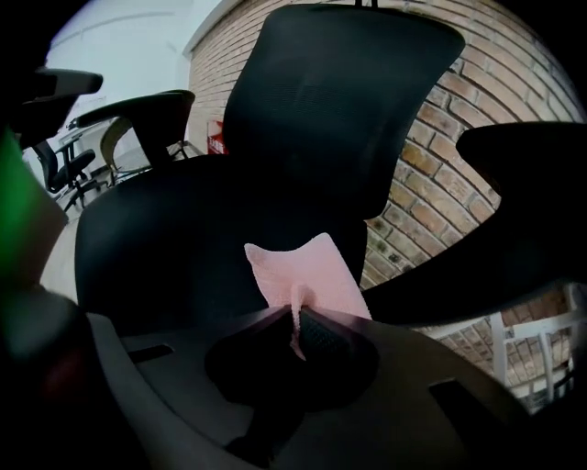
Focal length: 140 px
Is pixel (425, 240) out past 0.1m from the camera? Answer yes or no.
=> Yes.
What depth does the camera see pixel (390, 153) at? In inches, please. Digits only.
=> 7.4
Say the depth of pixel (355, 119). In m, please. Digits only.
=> 0.195
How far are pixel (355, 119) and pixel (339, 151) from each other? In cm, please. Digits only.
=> 6.7
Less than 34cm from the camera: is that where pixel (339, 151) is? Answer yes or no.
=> Yes.
